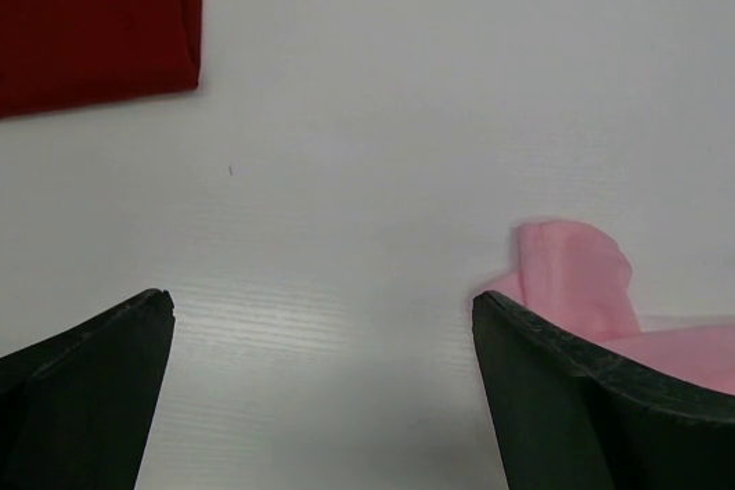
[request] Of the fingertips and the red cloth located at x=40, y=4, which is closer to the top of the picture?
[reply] The red cloth located at x=40, y=4 is closer to the top edge than the fingertips.
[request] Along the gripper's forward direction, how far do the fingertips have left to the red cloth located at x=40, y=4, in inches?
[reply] About 10.7 in.
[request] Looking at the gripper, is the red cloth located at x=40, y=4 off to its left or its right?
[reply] Confirmed: left.
